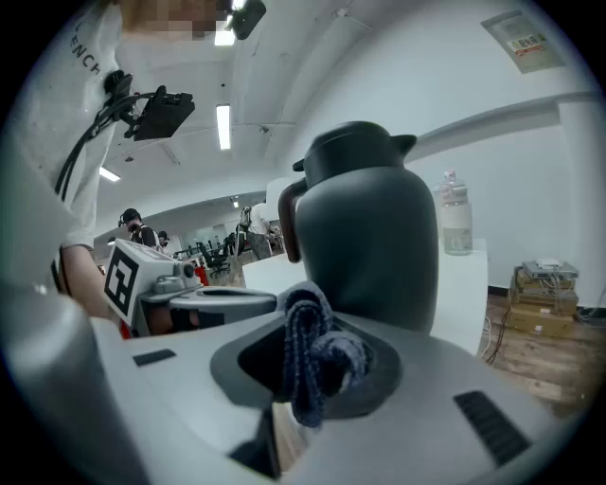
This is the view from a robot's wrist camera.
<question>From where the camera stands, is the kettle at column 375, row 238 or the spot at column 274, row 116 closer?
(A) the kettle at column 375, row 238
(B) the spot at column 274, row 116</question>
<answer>(A) the kettle at column 375, row 238</answer>
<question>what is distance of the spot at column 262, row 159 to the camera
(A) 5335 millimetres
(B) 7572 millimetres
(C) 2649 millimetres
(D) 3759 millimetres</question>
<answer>(D) 3759 millimetres</answer>
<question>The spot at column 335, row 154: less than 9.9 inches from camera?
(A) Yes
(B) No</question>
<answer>(A) Yes</answer>
